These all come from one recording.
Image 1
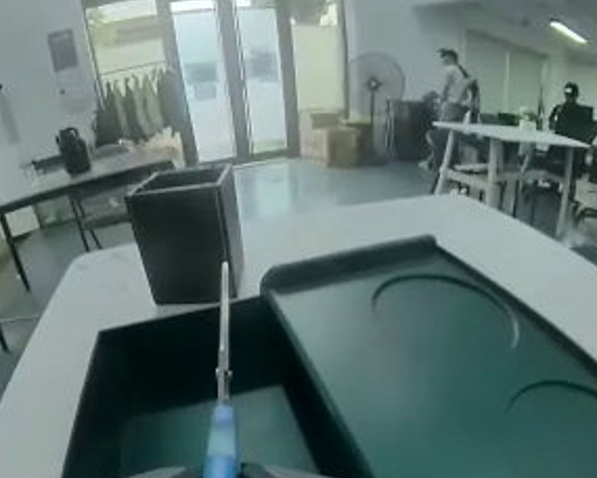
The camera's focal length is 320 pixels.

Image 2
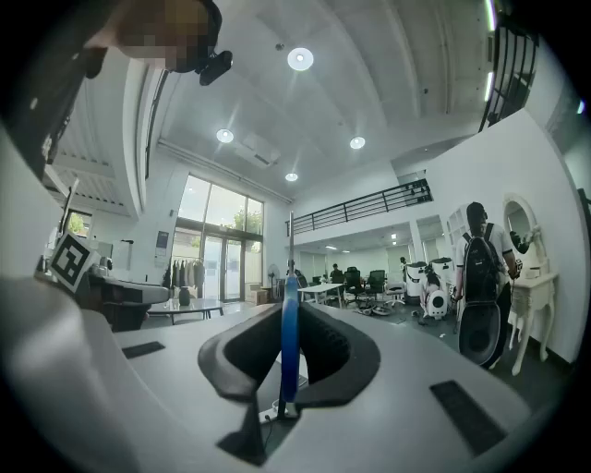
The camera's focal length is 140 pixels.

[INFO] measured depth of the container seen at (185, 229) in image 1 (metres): 0.27
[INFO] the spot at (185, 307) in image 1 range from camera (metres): 0.30
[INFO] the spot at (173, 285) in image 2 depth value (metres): 2.90
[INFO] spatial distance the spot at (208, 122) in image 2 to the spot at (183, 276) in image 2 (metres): 4.64
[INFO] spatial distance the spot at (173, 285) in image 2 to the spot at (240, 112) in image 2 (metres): 5.19
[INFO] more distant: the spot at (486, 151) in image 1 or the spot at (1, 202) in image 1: spot at (486, 151) in image 1
